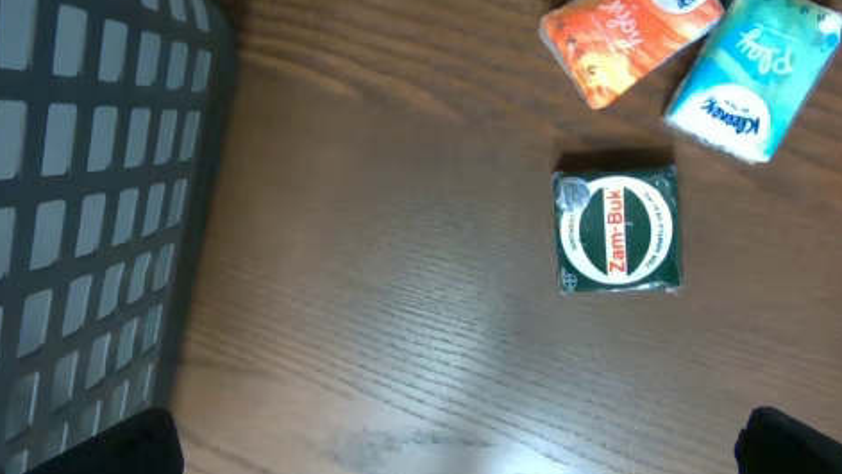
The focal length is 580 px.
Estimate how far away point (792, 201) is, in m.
0.302
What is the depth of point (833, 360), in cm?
31.0
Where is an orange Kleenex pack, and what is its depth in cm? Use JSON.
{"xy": [649, 6], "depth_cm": 26.8}
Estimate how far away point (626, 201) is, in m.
0.292
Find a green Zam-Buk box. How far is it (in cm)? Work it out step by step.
Pixel: (617, 208)
Edges: (557, 234), (678, 228)
Apparent size = √((678 - 557)² + (234 - 228)²) = 121 px
Physical size ≈ 6.0 cm
Distance = focal length × physical size / apparent size = 580 × 6.0 / 121 = 28.8 cm
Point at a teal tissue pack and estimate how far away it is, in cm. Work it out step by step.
Pixel: (767, 50)
Edges: (709, 41), (806, 98)
Apparent size = √((806 - 709)² + (98 - 41)²) = 113 px
Physical size ≈ 5.1 cm
Distance = focal length × physical size / apparent size = 580 × 5.1 / 113 = 26.2 cm
